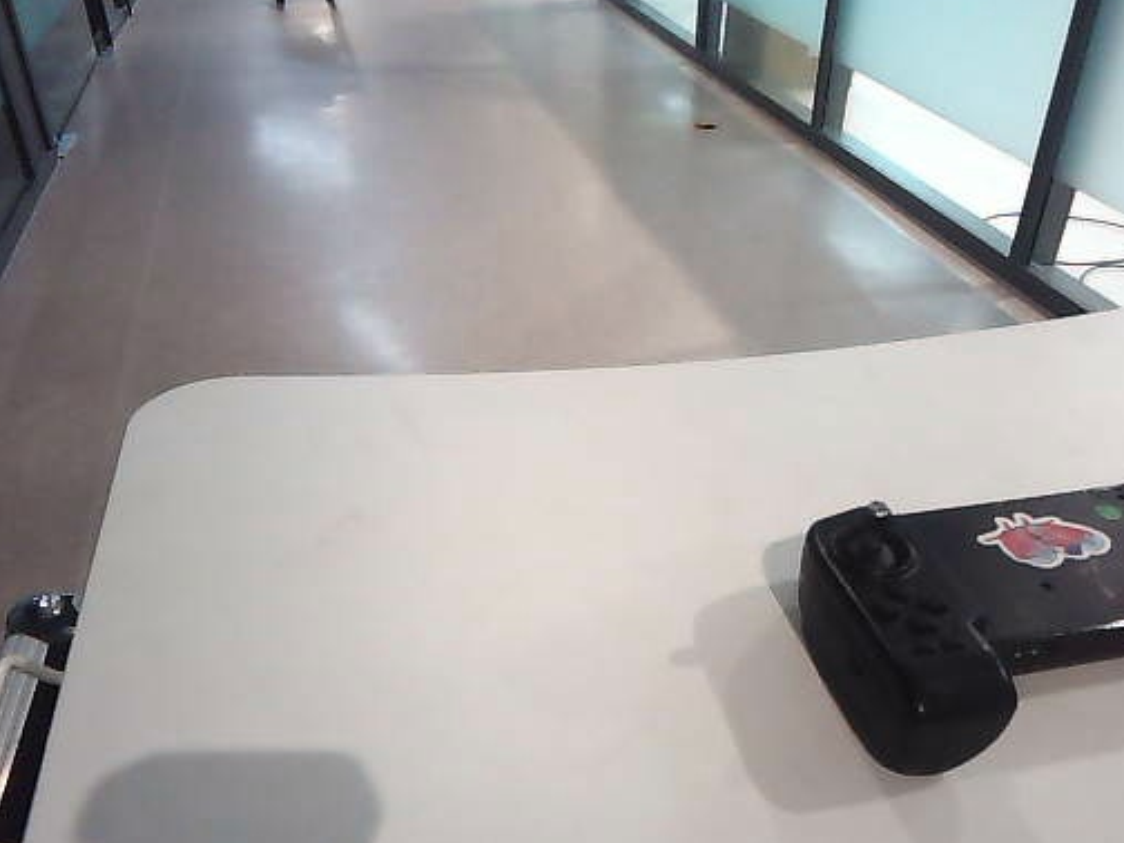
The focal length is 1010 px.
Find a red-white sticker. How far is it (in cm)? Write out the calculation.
Position in the image: (1042, 543)
Edge pixels: (977, 536), (1109, 546)
Span in the image = √((1109 − 977)² + (546 − 536)²) = 132 px
Real span ≈ 5.1 cm
Depth = focal length × real span / span in the image = 1010 × 5.1 / 132 = 39.0 cm
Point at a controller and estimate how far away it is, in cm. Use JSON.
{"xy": [928, 605], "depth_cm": 35.7}
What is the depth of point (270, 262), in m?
2.512
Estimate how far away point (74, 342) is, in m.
2.158
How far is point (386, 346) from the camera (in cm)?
215.3
